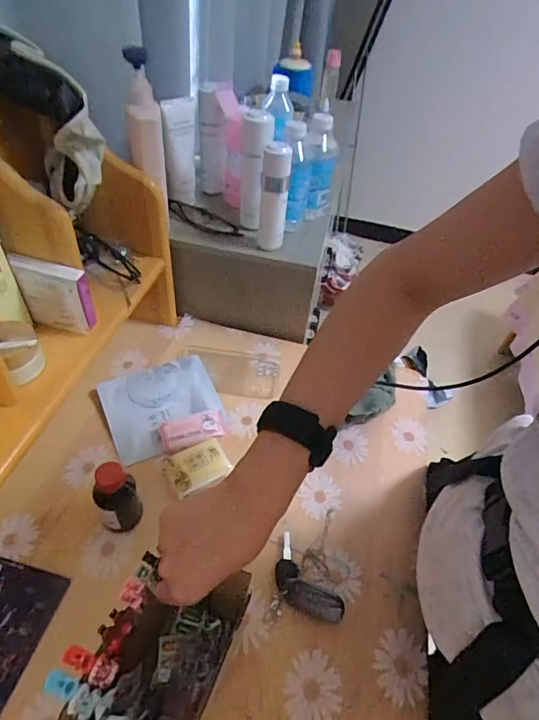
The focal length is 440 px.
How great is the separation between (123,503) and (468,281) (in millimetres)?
399

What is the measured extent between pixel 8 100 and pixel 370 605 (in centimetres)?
66.1

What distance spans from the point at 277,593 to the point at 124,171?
0.53m

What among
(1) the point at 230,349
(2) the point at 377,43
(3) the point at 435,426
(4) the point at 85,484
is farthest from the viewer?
(2) the point at 377,43

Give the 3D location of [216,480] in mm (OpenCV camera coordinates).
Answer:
(-65, 147, 534)

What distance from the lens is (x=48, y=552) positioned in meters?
0.48

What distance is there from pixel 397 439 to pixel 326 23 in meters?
1.29

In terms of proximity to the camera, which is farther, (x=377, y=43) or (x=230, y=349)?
(x=377, y=43)

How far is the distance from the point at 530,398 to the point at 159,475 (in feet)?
1.52

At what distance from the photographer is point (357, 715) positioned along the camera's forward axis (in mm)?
404

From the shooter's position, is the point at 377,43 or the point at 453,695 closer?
the point at 453,695

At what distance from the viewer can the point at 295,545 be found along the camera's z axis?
19.89 inches

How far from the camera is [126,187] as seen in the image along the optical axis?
1.823 feet

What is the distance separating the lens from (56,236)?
47.0 cm

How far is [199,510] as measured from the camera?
0.32 m

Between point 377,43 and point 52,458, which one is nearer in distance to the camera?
point 52,458

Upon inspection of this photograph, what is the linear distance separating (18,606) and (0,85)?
53.6 centimetres

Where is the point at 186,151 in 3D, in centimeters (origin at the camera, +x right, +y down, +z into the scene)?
(-12.9, -32.5, 68.3)

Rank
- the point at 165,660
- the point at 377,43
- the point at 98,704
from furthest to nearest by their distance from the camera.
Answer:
the point at 377,43 → the point at 165,660 → the point at 98,704

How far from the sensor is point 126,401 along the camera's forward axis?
607 millimetres

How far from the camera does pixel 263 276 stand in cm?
67.8

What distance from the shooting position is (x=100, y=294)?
0.56 meters

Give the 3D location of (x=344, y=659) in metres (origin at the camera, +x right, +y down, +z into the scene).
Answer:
(0.075, 0.296, 0.434)
